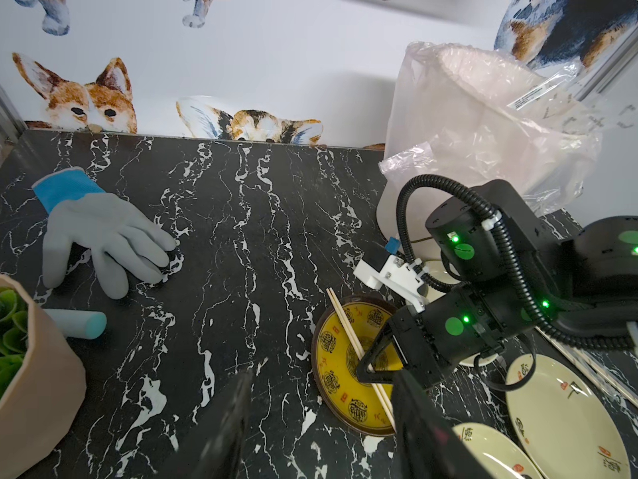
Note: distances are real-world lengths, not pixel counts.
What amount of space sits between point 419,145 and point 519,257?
0.159 meters

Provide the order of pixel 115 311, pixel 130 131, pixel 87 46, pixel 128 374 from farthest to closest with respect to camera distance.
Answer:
pixel 130 131
pixel 87 46
pixel 115 311
pixel 128 374

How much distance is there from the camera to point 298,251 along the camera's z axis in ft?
1.347

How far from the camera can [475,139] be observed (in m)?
0.272

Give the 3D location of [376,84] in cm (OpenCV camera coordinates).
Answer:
(11.8, -29.9, 54.2)

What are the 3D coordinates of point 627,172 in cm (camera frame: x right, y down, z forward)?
(70.2, -14.2, 58.9)

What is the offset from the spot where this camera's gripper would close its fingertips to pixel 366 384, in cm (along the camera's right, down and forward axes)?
(5.3, 11.0, 21.9)

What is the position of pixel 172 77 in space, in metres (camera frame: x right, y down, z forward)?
(-0.251, -0.260, 0.458)

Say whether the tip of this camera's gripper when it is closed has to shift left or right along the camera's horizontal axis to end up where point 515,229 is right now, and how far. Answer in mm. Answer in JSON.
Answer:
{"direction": "right", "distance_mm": 133}

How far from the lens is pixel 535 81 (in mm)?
351

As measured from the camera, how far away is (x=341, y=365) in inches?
12.71

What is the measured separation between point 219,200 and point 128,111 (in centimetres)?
24.2

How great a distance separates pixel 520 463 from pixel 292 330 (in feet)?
0.939

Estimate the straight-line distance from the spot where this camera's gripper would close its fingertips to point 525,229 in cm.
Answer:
17.3

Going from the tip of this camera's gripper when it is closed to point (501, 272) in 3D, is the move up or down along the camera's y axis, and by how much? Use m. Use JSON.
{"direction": "up", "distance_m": 0.026}

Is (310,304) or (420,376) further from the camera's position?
(310,304)

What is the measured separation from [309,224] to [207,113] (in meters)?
0.292

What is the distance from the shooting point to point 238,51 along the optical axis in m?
0.450

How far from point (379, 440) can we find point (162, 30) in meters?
0.598

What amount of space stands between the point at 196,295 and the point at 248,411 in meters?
0.298

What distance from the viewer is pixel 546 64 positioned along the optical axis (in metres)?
0.578

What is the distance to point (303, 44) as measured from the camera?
18.17 inches

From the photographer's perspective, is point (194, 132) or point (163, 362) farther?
point (194, 132)

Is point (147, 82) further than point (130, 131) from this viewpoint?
No

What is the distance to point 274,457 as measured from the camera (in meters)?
0.267

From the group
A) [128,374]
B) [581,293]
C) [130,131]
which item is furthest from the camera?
[130,131]

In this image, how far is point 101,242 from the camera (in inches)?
12.96
